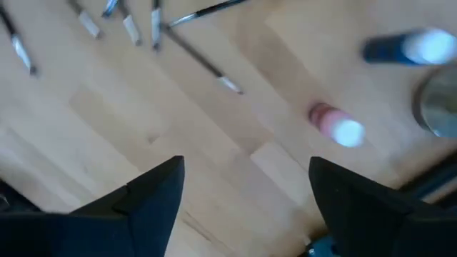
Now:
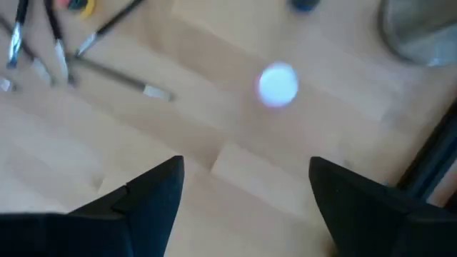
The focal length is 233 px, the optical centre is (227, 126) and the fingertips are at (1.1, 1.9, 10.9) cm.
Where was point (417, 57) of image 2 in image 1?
[429, 124]
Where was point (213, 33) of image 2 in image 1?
[292, 52]
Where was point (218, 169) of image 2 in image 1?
[255, 157]
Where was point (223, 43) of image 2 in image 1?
[296, 62]
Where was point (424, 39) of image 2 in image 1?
[440, 112]
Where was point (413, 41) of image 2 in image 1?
[432, 110]
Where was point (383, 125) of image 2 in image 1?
[386, 162]
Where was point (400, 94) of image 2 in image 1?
[406, 145]
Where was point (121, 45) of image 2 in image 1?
[210, 32]
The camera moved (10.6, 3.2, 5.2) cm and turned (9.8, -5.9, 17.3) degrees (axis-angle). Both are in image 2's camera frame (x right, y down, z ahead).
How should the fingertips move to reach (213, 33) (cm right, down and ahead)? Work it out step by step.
Same point in image 1: (292, 52)
Lens distortion: small
Without the rotation = (292, 52) rotated by (-9.8, 5.9, -17.3) degrees = (296, 73)
Shift in x = 296 - 213 = 83 px
Pixels from centre = 296 - 227 = 69 px
Depth = (focal length × move right - pixels from centre × move ahead) / shift = (233 × 10.6 - 69 × 5.2) / 83 = (2469.8 - 358.8) / 83 = 2111 / 83 = 25.4 cm
Right of the camera = (x - centre x) × depth / focal length = (213 - 227) × 25.4 / 233 = -1.5 cm
Down from the camera = (y - centre y) × depth / focal length = (33 - 126) × 25.4 / 233 = -10.1 cm
Offset = (right, down, depth) - fingertips = (-1.5, -10.1, 25.4) - (1.1, 1.9, 10.9) = (-2.6, -12.0, 14.5) cm
If I closed now, would that point be between the fingertips? no
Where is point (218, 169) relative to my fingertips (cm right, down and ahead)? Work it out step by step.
Same point in image 1: (255, 157)
Lens distortion: small
Without the rotation = (255, 157) rotated by (-9.8, 5.9, -17.3) degrees = (296, 185)
Shift in x = 296 - 218 = 78 px
Pixels from centre = 296 - 227 = 69 px
Depth = (focal length × move right - pixels from centre × move ahead) / shift = (233 × 10.6 - 69 × 5.2) / 78 = (2469.8 - 358.8) / 78 = 2111 / 78 = 27.1 cm
Right of the camera = (x - centre x) × depth / focal length = (218 - 227) × 27.1 / 233 = -1.0 cm
Down from the camera = (y - centre y) × depth / focal length = (169 - 126) × 27.1 / 233 = 5.0 cm
Offset = (right, down, depth) - fingertips = (-1.0, 5.0, 27.1) - (1.1, 1.9, 10.9) = (-2.1, 3.1, 16.2) cm
If I closed now, would that point be between the fingertips? no
